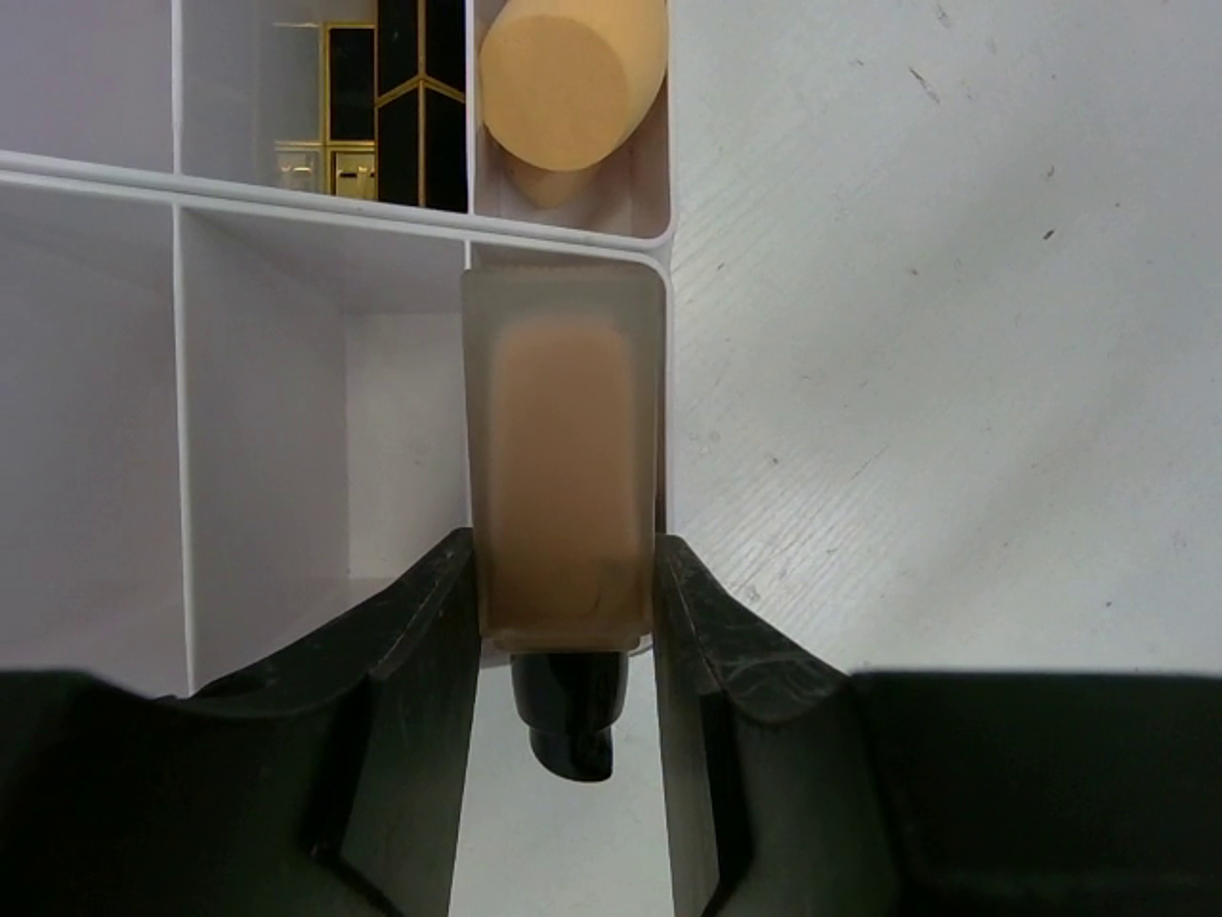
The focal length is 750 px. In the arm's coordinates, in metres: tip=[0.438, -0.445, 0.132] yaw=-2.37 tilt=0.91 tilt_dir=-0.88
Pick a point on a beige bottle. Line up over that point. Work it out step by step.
Beige bottle: pixel (564, 459)
Spot straight below the gripper: (569, 550)
Offset right in the picture ≈ -0.002 m
Offset up in the picture ≈ 0.017 m
Picture right, in the arm's axes = (cos(yaw), sin(yaw)) = (cos(-2.37), sin(-2.37)) = (-0.717, -0.697)
Picture up, in the arm's axes = (-sin(yaw), cos(yaw)) = (0.697, -0.717)
Move = offset right × picture right + offset up × picture up = -0.002 × (-0.717, -0.697) + 0.017 × (0.697, -0.717) = (0.013, -0.011) m
Goal = tip + move = (0.438, -0.445) + (0.013, -0.011) = (0.451, -0.456) m
Length of the move = √(0.013² + (-0.011)²) = 0.017 m
Lined up before the move (within 0.02 m)? 0.017 < 0.02, so yes
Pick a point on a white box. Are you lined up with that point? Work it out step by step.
White box: pixel (184, 383)
Spot straight below the gripper: (569, 550)
Offset right in the picture ≈ -0.070 m
Offset up in the picture ≈ 0.031 m
Picture right, in the arm's axes = (cos(yaw), sin(yaw)) = (cos(-2.37), sin(-2.37)) = (-0.717, -0.697)
Picture up, in the arm's axes = (-sin(yaw), cos(yaw)) = (0.697, -0.717)
Move = offset right × picture right + offset up × picture up = -0.070 × (-0.717, -0.697) + 0.031 × (0.697, -0.717) = (0.072, 0.027) m
Goal = tip + move = (0.438, -0.445) + (0.072, 0.027) = (0.510, -0.418) m
Length of the move = √(0.072² + 0.027²) = 0.077 m
Lined up (within 0.02 m)? 0.077 ≥ 0.02, so no
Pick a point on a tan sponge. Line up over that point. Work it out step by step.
Tan sponge: pixel (568, 86)
Spot straight below the gripper: (569, 550)
Offset right in the picture ≈ 0.001 m
Offset up in the picture ≈ 0.103 m
Picture right, in the arm's axes = (cos(yaw), sin(yaw)) = (cos(-2.37), sin(-2.37)) = (-0.717, -0.697)
Picture up, in the arm's axes = (-sin(yaw), cos(yaw)) = (0.697, -0.717)
Move = offset right × picture right + offset up × picture up = 0.001 × (-0.717, -0.697) + 0.103 × (0.697, -0.717) = (0.071, -0.075) m
Goal = tip + move = (0.438, -0.445) + (0.071, -0.075) = (0.509, -0.520) m
Length of the move = √(0.071² + (-0.075)²) = 0.103 m
Lined up before the move (within 0.02 m)? 0.103 ≥ 0.02, so no
